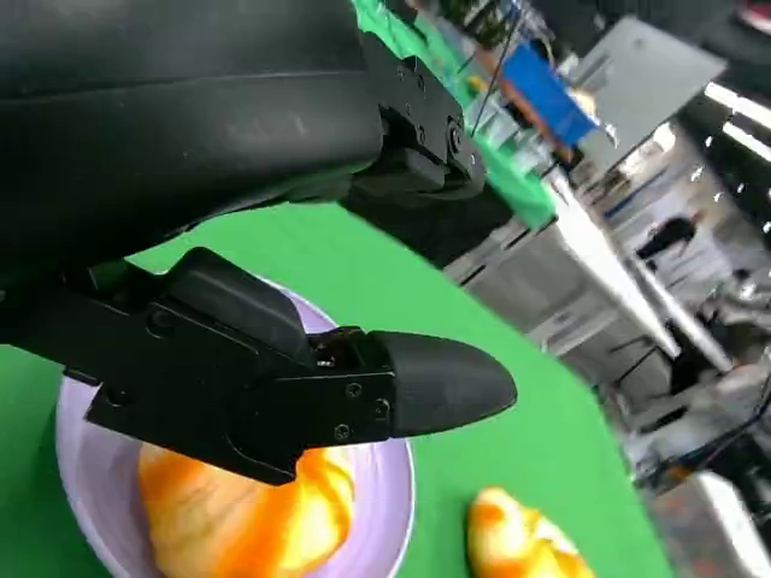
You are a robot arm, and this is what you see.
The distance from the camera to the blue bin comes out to 1007 mm.
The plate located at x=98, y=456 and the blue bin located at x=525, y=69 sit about 1060 mm from each other.
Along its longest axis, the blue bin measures 237 mm.
